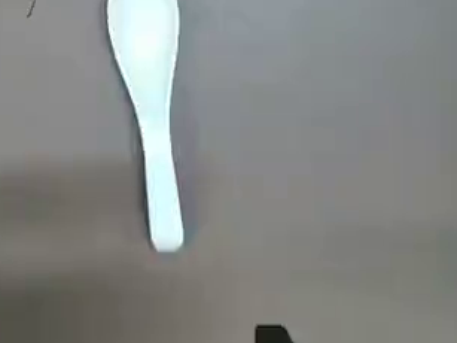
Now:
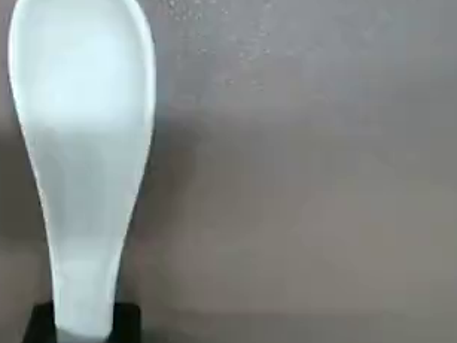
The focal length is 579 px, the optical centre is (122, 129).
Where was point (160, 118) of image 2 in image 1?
[179, 42]
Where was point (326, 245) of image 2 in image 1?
[263, 101]
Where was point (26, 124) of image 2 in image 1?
[117, 45]
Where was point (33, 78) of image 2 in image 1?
[120, 22]
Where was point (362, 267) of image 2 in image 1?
[280, 112]
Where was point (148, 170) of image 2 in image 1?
[174, 68]
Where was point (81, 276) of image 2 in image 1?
[146, 115]
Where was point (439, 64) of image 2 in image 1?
[313, 11]
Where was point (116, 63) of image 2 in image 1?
[160, 14]
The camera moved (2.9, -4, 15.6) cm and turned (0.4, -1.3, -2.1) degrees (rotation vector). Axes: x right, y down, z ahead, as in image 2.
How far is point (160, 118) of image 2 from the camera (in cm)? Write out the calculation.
Same point in image 1: (179, 42)
Lens distortion: small
Without the rotation = (179, 42) rotated by (-0.4, 1.3, 2.1) degrees = (195, 48)
Shift in y = 48 − 118 = -70 px
Pixels from centre = 48 − 129 = -81 px
Depth = (focal length × move down − pixels from centre × move ahead) / shift = (579 × (-4) − (-81) × 15.6) / (-70) = (-2316 − (-1263.6)) / (-70) = -1052.4 / (-70) = 15.0 cm
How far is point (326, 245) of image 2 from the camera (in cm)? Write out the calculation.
Same point in image 1: (263, 101)
Lens distortion: small
Without the rotation = (263, 101) rotated by (-0.4, 1.3, 2.1) degrees = (278, 110)
Shift in y = 110 − 245 = -135 px
Pixels from centre = 110 − 129 = -19 px
Depth = (focal length × move down − pixels from centre × move ahead) / shift = (579 × (-4) − (-19) × 15.6) / (-135) = (-2316 − (-296.4)) / (-135) = -2019.6 / (-135) = 15.0 cm
